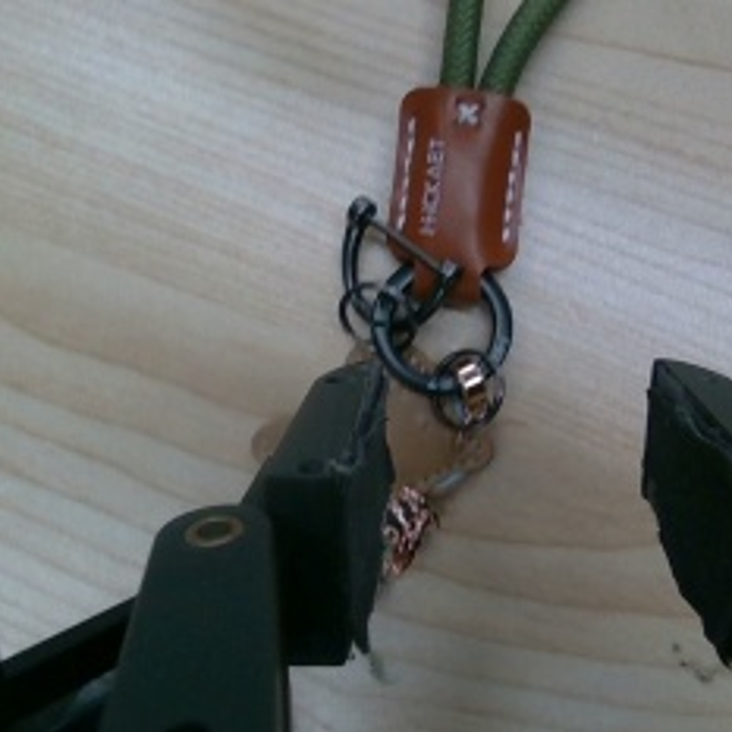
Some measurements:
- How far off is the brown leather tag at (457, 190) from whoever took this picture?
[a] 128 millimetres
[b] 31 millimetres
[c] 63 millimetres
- [a] 128 millimetres
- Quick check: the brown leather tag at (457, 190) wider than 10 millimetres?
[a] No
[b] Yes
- [b] Yes
